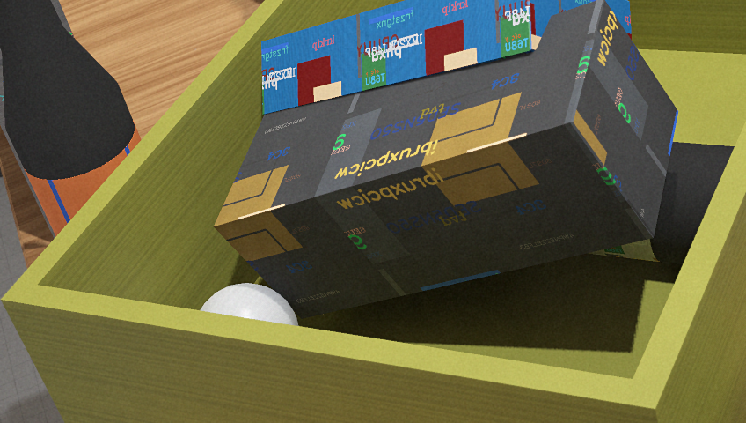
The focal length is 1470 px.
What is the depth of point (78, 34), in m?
1.099
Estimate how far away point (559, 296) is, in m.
0.741
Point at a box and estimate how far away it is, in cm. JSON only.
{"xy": [457, 172], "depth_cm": 63.7}
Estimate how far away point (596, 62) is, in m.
0.625
